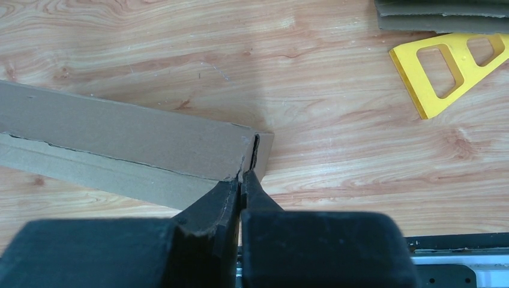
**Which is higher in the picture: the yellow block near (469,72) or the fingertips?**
The yellow block near (469,72).

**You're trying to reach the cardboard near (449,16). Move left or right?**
Right.

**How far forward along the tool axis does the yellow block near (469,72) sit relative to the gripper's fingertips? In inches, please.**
Approx. 6.8 inches.

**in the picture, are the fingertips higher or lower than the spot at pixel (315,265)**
Higher.

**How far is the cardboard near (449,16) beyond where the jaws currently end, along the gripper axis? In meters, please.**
Approx. 0.210 meters.

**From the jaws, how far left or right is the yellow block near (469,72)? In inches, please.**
10.2 inches to the right.

